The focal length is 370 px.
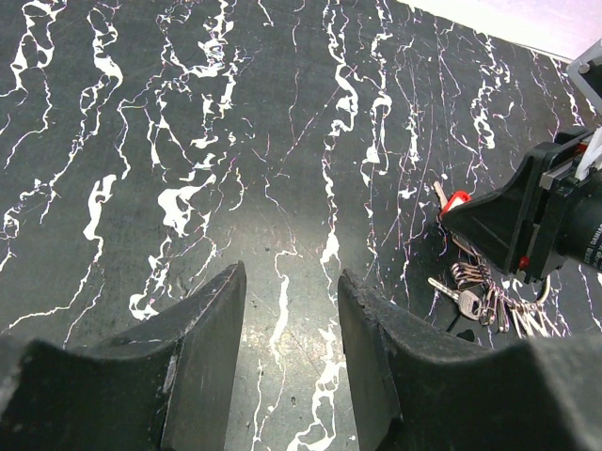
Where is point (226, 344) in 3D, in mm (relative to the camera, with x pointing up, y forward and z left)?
(-35, 110, 20)

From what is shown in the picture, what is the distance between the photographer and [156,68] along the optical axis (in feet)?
1.049

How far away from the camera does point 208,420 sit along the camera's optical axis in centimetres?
9.0

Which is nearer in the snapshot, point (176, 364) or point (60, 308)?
point (176, 364)

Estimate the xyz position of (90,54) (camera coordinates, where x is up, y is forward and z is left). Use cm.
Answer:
(14.5, 30.6, 17.1)

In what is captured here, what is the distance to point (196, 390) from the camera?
7.9 centimetres

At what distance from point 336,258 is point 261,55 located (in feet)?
0.703

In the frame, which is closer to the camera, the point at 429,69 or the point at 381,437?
the point at 381,437

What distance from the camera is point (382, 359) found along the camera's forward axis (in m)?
0.072

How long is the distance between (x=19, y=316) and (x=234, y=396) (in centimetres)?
14.2

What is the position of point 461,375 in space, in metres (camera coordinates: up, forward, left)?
(-0.018, 0.045, -0.020)

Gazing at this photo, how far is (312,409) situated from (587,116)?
52.3cm

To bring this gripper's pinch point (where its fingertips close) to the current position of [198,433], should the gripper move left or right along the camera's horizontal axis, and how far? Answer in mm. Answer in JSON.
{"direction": "left", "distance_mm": 20}

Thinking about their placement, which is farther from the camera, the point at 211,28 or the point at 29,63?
the point at 211,28

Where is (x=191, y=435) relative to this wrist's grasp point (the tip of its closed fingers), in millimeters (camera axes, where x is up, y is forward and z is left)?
(-25, -72, 20)

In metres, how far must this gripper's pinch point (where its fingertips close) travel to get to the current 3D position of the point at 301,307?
0.132

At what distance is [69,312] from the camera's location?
0.230 metres

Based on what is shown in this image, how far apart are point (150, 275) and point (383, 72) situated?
320mm

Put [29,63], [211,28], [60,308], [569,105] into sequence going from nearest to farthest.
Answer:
[60,308] → [29,63] → [211,28] → [569,105]

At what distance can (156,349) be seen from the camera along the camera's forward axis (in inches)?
2.56

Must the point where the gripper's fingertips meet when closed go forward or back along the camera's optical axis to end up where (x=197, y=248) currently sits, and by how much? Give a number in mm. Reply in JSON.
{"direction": "forward", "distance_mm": 120}

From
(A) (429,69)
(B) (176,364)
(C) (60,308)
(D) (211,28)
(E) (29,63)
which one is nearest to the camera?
(B) (176,364)

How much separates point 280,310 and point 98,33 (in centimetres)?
28.4

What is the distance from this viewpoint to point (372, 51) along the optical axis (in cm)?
41.2

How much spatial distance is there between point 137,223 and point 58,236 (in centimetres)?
5.0

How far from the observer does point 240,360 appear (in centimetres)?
24.8

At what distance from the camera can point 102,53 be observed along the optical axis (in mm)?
310
